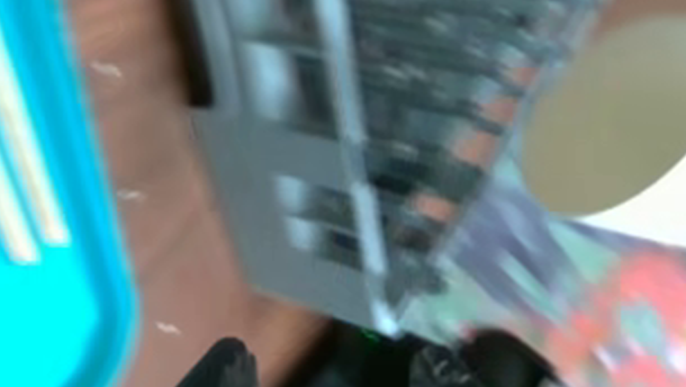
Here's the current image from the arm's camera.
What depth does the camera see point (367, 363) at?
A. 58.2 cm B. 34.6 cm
A
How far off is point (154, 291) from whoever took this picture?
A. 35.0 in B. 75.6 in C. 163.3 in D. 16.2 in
D
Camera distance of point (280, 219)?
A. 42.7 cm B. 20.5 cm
A
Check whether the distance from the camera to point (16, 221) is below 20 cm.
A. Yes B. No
B
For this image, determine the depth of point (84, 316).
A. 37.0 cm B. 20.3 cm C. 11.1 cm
A
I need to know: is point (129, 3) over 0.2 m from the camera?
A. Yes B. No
A
